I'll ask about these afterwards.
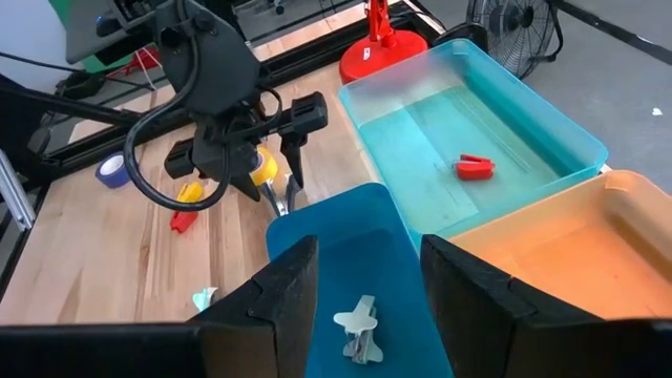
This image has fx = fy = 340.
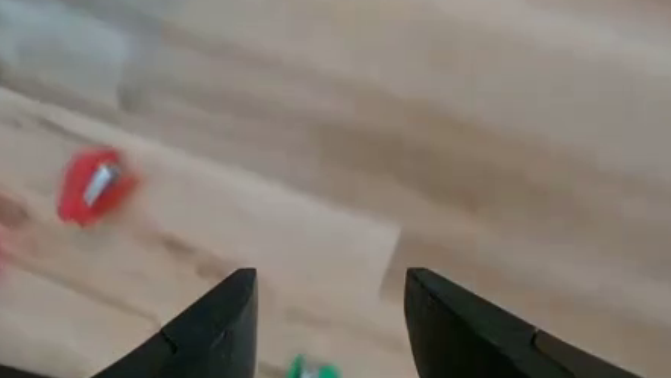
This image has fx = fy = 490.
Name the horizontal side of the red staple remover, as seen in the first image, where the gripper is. left
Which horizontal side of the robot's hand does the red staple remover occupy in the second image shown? left
